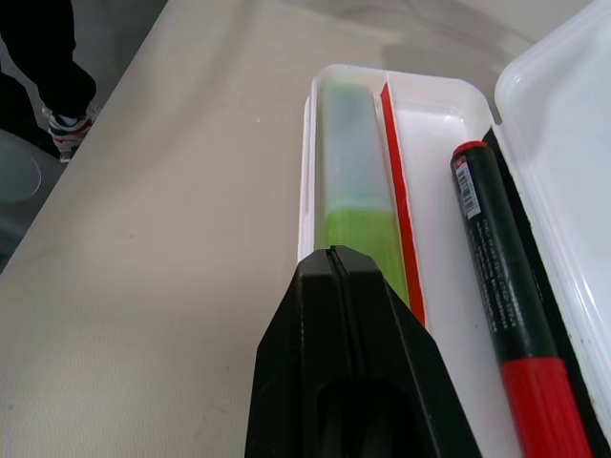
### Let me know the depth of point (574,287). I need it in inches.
Roughly 5.5 in.

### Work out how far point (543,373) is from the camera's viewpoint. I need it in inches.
That's 4.7 in.

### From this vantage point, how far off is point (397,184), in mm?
The camera is 160 mm from point (397,184).

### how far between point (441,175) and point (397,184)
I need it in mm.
31 mm

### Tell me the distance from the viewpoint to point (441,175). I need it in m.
It's 0.177 m away.

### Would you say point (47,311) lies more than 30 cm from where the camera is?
no

